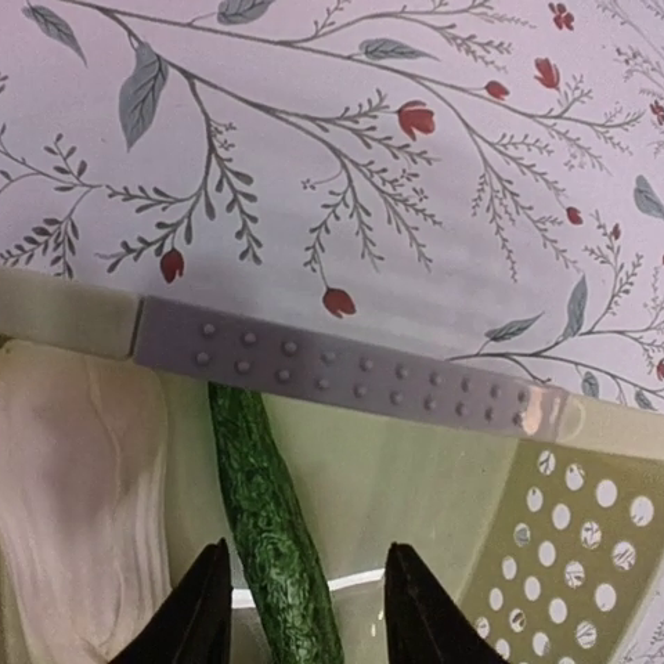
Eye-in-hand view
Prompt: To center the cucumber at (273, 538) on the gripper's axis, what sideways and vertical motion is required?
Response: 0.011 meters to the left; 0.026 meters down

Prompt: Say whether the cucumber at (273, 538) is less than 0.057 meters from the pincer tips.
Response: yes

